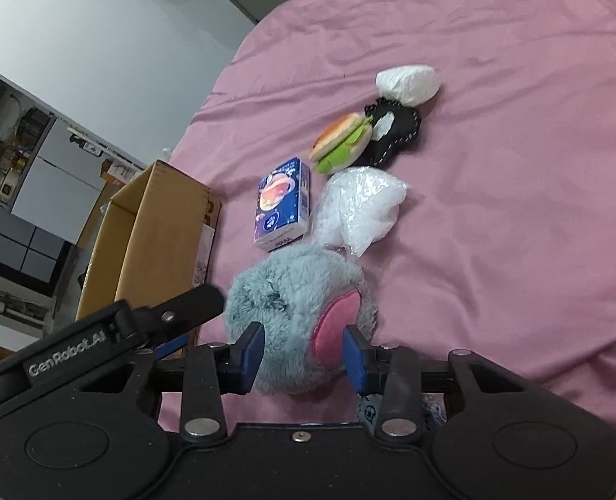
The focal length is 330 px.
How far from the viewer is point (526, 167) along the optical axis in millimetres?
180

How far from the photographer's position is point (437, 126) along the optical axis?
9.20 inches

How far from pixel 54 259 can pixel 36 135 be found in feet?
3.927

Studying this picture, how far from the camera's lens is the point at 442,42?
266 millimetres

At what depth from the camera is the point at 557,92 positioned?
17.6cm

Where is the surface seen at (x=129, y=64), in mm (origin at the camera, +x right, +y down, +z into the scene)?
(-777, -813, 1149)

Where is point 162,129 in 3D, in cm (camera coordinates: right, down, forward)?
(-66.5, -55.5, 136.7)

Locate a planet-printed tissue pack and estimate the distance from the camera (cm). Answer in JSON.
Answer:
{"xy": [283, 203], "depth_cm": 27.9}

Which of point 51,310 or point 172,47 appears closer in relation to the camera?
point 172,47

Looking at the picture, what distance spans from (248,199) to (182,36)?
139.3 cm

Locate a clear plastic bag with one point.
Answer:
[359,210]

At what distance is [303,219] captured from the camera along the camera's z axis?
270mm

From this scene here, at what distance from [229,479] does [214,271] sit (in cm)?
31.9

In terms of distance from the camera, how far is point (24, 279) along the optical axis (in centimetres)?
229.1

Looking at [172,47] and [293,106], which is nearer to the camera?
[293,106]

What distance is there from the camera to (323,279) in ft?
0.515

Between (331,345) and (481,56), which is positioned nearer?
(331,345)

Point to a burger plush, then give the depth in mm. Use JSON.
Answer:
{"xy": [341, 138], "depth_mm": 236}

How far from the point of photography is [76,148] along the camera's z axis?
78.81 inches

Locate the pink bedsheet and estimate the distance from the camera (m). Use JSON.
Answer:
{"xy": [517, 223], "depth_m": 0.173}

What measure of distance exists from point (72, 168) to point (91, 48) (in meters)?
1.381
